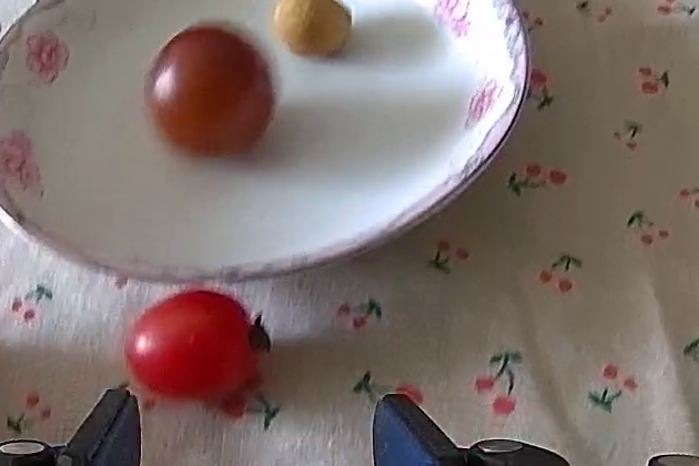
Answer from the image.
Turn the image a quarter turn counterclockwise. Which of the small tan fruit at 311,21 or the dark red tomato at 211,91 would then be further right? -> the dark red tomato
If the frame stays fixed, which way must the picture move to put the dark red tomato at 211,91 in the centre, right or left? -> right
